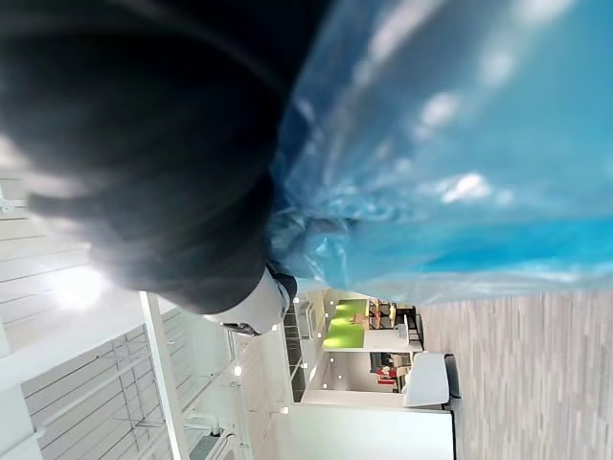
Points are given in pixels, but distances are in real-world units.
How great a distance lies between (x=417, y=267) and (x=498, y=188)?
46mm

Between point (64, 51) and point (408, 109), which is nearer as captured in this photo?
point (64, 51)

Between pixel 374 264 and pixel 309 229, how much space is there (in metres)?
0.04

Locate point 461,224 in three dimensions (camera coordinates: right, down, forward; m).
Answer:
(0.050, -0.005, 0.087)

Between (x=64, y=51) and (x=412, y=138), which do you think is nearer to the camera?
(x=64, y=51)

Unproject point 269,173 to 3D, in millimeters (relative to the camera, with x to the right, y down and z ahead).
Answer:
(-7, -18, 75)

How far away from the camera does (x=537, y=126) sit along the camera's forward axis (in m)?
0.07

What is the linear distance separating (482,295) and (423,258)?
34 mm

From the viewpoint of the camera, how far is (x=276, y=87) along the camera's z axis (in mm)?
53

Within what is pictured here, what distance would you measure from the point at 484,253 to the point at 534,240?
0.02m

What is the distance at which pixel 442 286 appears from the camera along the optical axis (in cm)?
12.1

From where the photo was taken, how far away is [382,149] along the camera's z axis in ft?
0.23

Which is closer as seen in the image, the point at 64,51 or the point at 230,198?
the point at 64,51

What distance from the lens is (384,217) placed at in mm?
92

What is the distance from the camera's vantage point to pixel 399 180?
7.8 centimetres

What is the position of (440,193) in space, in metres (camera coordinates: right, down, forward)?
(0.040, -0.014, 0.080)

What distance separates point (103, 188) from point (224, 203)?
23 millimetres

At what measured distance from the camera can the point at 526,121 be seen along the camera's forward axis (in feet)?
0.23

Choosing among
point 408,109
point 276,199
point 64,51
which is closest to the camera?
point 64,51

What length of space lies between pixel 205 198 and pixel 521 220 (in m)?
0.10

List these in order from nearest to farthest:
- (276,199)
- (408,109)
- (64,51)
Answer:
(64,51) → (408,109) → (276,199)

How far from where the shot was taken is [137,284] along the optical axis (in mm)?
83

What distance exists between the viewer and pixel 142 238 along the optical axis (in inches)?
2.75
